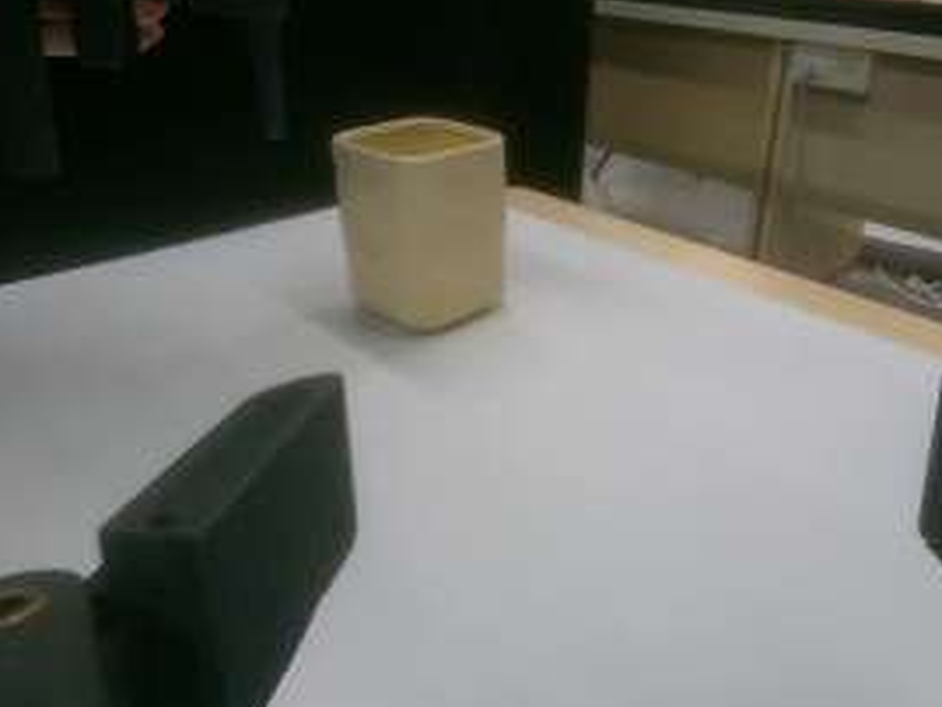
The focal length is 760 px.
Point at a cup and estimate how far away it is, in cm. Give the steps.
Position in the image: (428, 229)
Edges: (341, 224), (506, 224)
Apparent size = 506 - 341 = 165 px
Real size ≈ 9.6 cm
Distance = focal length × real size / apparent size = 760 × 9.6 / 165 = 44.2 cm
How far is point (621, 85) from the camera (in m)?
1.977
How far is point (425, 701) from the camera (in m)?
0.244
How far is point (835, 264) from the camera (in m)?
2.183
